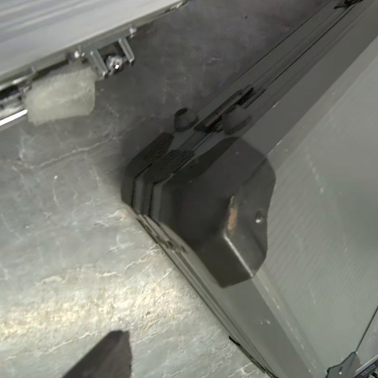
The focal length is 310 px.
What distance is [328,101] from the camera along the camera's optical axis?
16.2cm

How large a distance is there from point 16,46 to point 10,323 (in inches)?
5.67

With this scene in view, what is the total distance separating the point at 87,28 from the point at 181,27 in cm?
10.3

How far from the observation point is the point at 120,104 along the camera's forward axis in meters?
0.206

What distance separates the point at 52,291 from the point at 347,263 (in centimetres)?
18.7

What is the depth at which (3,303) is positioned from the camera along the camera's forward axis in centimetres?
19.5

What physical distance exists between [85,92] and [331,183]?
14.5 centimetres

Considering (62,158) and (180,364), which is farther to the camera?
(180,364)

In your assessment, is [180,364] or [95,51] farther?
[180,364]

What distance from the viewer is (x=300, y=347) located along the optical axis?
18.1 cm

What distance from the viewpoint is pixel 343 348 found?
213 millimetres

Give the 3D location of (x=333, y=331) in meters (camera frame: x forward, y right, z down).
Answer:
(0.200, 0.099, 0.091)

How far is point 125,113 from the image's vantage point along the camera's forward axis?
0.209 m

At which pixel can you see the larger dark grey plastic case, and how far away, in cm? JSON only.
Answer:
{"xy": [339, 196], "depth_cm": 18.1}

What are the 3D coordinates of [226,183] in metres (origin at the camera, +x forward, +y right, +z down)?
(0.138, 0.018, -0.003)

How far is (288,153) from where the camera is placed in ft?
0.499

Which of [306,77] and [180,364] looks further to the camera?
[180,364]

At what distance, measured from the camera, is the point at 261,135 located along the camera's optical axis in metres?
0.149
